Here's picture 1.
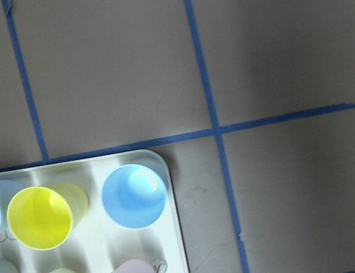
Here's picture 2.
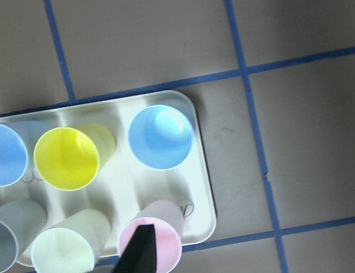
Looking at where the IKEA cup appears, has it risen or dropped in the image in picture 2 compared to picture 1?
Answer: risen
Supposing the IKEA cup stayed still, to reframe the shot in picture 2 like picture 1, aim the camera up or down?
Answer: up
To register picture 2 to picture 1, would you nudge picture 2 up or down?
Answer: down
